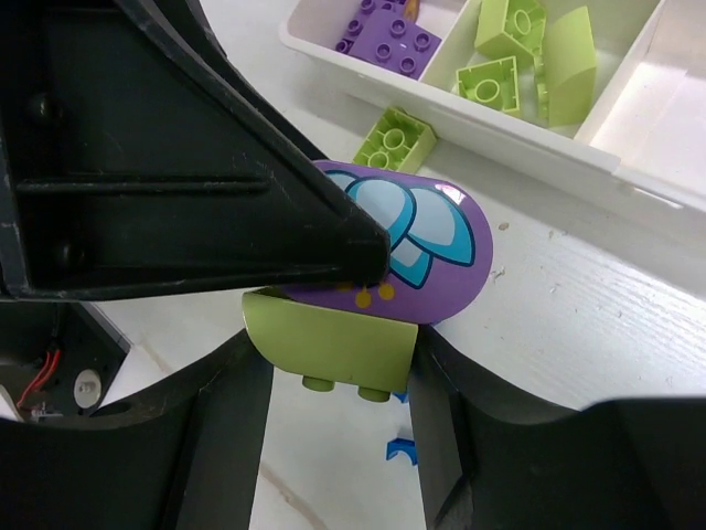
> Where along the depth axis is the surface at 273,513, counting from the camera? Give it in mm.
265 mm.
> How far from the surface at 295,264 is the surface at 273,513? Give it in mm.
223 mm.
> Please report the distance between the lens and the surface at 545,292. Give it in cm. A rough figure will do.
23 cm.
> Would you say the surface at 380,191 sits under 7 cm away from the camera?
No.
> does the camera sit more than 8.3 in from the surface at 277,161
No.
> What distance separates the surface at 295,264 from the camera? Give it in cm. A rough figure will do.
10 cm.
